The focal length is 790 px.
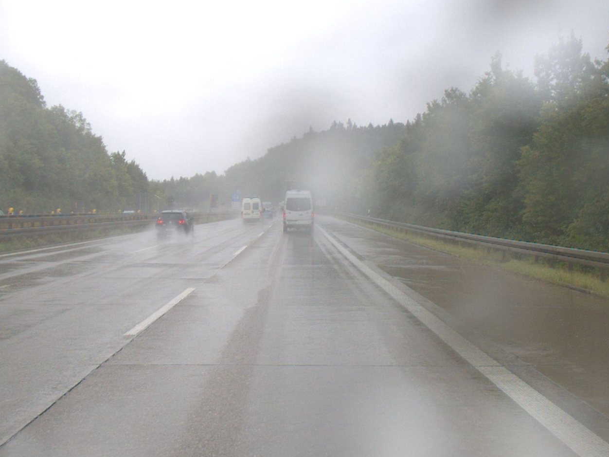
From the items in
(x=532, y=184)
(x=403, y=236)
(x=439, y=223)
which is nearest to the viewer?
(x=532, y=184)

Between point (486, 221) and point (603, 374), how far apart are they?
36180 mm

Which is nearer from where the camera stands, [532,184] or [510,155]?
[532,184]

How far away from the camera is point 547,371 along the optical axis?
7.48m

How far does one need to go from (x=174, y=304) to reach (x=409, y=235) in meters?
28.0

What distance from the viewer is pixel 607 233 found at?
91.5 ft

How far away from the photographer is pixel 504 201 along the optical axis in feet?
123

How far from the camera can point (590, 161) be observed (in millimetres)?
26640

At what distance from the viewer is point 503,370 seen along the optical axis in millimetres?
7608

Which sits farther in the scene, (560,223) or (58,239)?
(58,239)

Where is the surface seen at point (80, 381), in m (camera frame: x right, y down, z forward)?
(-1.94, 1.26, 6.82)

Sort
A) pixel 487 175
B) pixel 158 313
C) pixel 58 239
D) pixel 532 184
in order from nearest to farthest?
pixel 158 313 < pixel 532 184 < pixel 58 239 < pixel 487 175

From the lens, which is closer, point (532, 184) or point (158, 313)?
point (158, 313)

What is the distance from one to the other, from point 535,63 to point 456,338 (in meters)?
31.6

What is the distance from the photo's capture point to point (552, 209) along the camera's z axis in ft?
102

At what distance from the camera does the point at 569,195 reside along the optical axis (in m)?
30.1

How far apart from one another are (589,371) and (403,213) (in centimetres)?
6367

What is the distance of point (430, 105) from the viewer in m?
72.7

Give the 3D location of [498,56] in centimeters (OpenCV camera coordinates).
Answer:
(1259, -1059, 5060)

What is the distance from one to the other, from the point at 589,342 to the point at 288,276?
133 feet

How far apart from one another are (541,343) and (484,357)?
3.93 ft

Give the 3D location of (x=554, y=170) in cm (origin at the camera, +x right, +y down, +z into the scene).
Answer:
(965, -213, 3022)

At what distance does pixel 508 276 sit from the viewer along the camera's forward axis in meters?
20.5
